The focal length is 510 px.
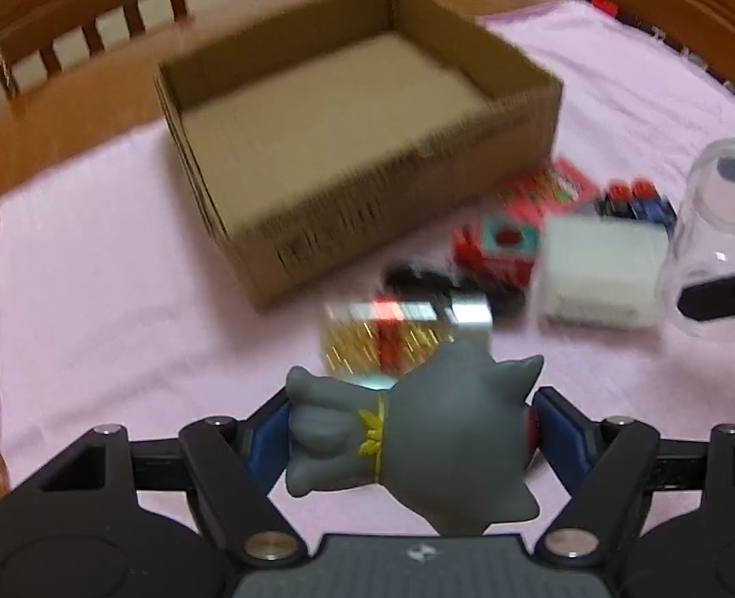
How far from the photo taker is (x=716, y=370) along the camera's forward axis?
0.273m

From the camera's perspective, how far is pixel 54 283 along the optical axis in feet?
1.178

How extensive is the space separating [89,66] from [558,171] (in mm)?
595

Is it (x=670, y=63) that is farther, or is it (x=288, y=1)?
(x=288, y=1)

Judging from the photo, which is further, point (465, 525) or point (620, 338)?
point (620, 338)

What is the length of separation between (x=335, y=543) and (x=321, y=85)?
0.443 meters

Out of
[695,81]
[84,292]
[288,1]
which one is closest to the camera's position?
[84,292]

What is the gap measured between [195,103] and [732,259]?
451 mm

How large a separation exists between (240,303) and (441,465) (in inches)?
9.33

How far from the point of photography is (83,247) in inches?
14.76

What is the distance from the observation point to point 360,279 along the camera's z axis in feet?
1.103

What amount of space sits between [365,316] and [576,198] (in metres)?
0.190

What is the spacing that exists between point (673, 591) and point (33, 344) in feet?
1.335

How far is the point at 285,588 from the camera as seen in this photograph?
2.12 inches

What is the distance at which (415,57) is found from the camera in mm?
452

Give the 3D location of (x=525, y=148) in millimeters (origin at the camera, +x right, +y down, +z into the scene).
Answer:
(112, -108, 344)

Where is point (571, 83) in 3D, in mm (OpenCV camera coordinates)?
(195, -209, 436)

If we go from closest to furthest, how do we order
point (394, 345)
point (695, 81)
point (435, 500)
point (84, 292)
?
point (435, 500), point (394, 345), point (84, 292), point (695, 81)

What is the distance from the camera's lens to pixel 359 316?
0.271m

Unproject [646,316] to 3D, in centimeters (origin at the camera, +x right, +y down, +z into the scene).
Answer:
(16.9, 1.2, 27.9)

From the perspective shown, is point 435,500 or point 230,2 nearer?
point 435,500

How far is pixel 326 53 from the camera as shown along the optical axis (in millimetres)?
473

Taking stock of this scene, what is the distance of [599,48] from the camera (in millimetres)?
468
